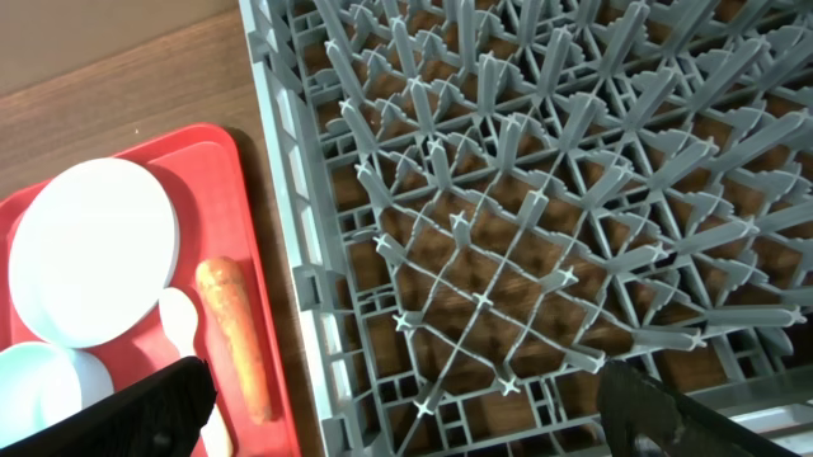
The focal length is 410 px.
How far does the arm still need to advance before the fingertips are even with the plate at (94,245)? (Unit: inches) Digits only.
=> 11.5
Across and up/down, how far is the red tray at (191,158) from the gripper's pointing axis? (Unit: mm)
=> left by 216 / down by 37
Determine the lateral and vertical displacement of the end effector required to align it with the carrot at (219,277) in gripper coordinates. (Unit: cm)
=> left by 15.5 / down by 11.0
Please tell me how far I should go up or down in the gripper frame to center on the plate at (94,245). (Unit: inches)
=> down by 4.6
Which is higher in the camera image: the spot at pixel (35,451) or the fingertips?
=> the fingertips
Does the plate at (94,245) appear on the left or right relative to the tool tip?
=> left
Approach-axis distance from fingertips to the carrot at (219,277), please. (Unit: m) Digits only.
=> 0.223
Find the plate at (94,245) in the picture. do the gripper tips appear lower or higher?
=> lower
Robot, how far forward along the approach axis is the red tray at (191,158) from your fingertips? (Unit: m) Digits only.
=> 0.334
